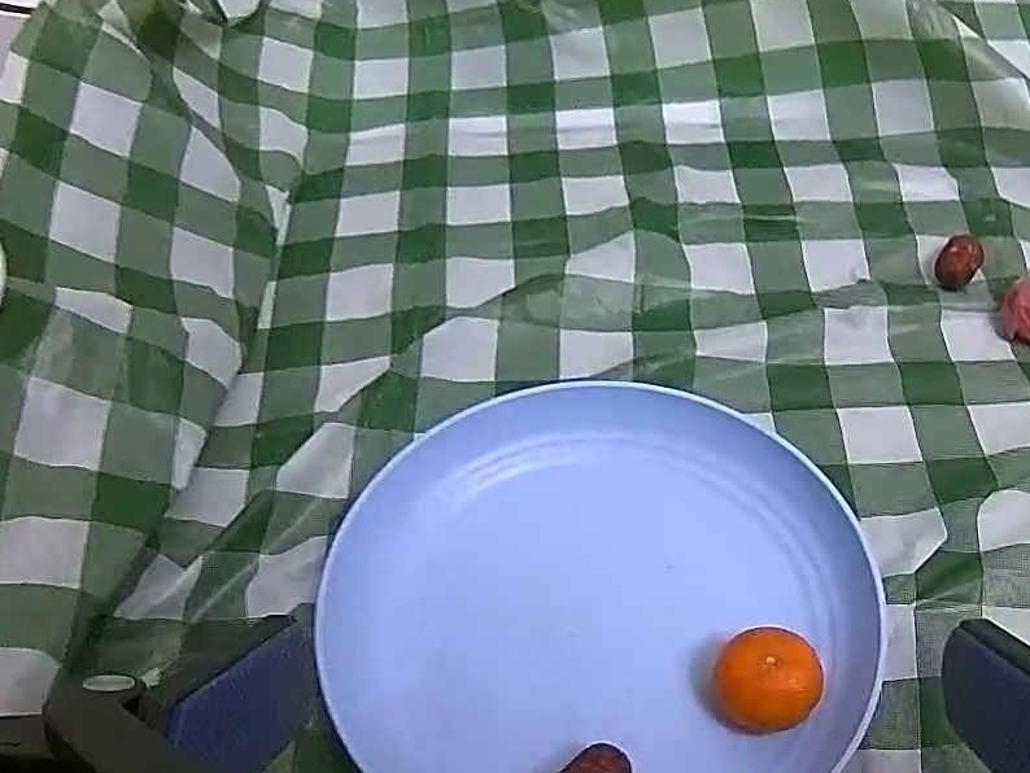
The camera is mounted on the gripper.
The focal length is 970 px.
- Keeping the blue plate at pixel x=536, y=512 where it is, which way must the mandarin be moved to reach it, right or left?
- Left.
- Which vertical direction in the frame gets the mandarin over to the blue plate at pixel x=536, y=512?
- Up.
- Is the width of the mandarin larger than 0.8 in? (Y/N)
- Y.
